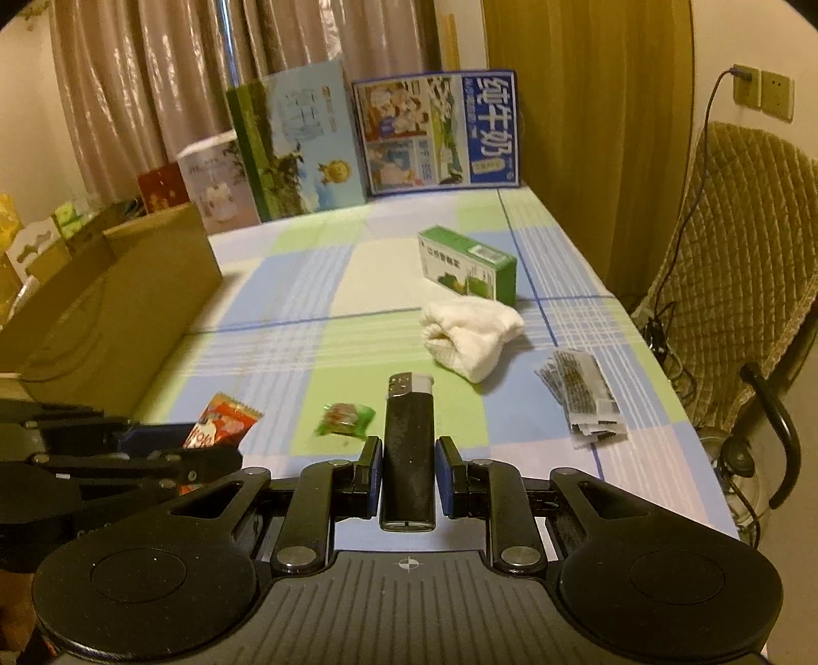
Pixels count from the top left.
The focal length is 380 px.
> Would you advise leaving a bigger empty area for the small green candy at 342,420 than for the white rolled cloth at 473,333 on a desk?
no
> Assuming identical actual sizes, which would cover more pixels: the printed sachet at 581,394 or the black lighter at 409,450?
the black lighter
> Which of the small green candy at 342,420 or the white rolled cloth at 473,333 would be the wrong answer to 'which is smaller in real life?'
the white rolled cloth
